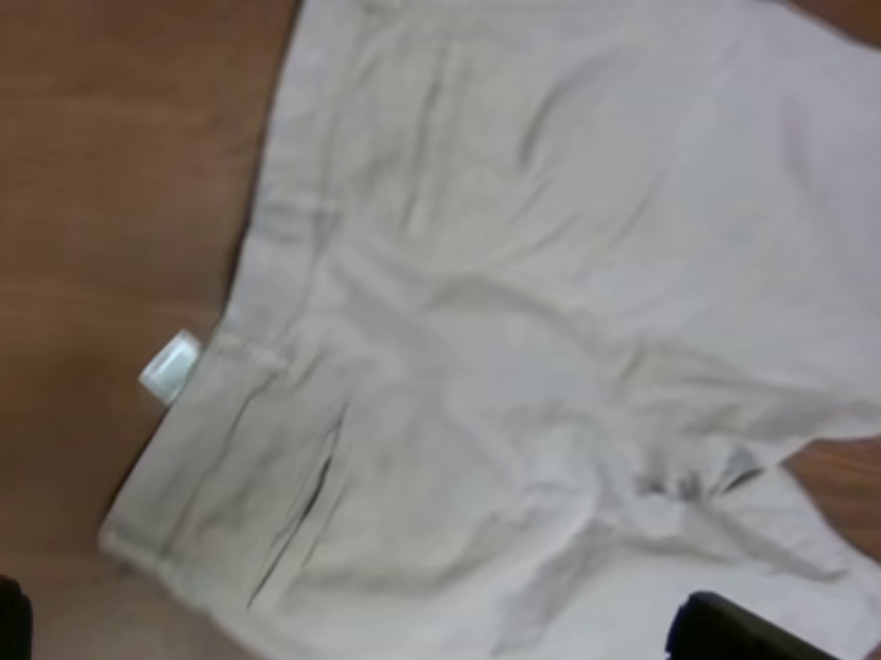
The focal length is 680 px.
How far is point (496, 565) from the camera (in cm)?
44.7
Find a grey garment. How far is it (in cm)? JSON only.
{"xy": [613, 273], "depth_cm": 46.5}
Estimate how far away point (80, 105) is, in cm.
40.6
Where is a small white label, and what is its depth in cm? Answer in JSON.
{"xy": [165, 375], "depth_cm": 41.7}
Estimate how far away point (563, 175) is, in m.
0.458
